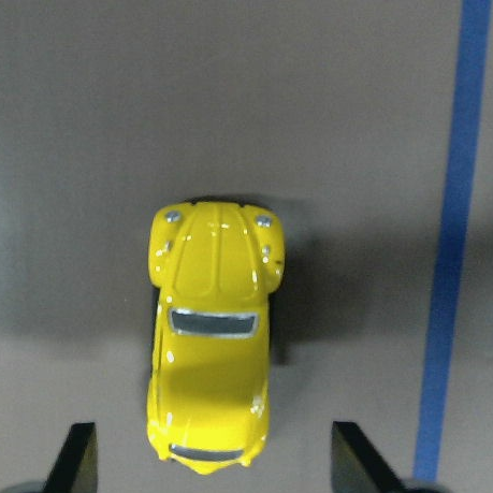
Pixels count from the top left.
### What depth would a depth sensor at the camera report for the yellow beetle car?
16.9 centimetres

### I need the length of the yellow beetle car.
9.6 centimetres

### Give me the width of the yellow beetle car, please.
4.0 centimetres

